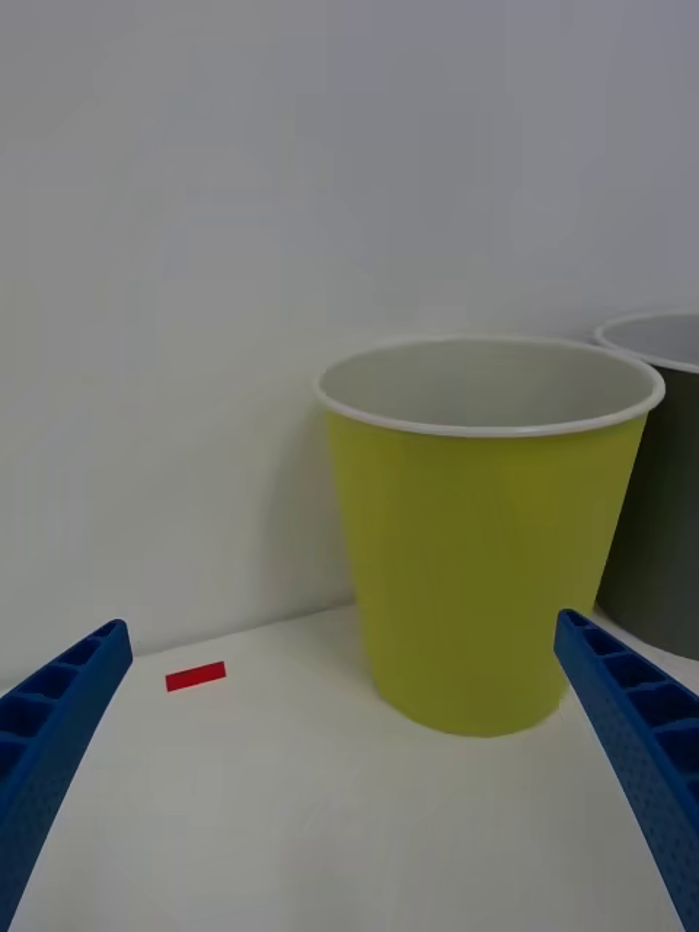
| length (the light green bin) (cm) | 28.5 |
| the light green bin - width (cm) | 17.7 |
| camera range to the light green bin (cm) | 31.5 |
